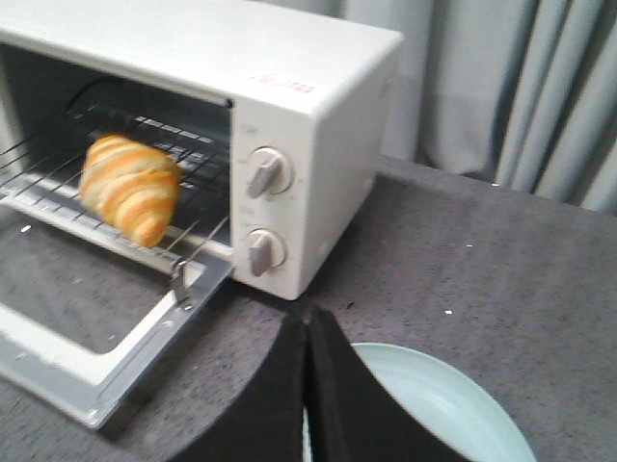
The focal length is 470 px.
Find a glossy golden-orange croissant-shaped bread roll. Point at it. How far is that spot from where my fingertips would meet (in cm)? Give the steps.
Where the fingertips would meet: pixel (315, 348), depth ≈ 11.7 cm
Glossy golden-orange croissant-shaped bread roll: pixel (129, 185), depth ≈ 37.8 cm
Forward = object depth - fingertip depth = 37.8 - 11.7 = 26.1 cm
Right of the fingertips ≈ -14.6 cm
Down from the fingertips ≈ -6.0 cm
Straight-line distance = √(forward² + right² + down²) = √(26.1² + (-14.6)² + (-6.0)²) = 30.5 cm
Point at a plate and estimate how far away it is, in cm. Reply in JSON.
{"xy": [444, 399], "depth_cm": 36.0}
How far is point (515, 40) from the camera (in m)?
0.561
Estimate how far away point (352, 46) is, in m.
0.410
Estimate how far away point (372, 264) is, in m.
0.494
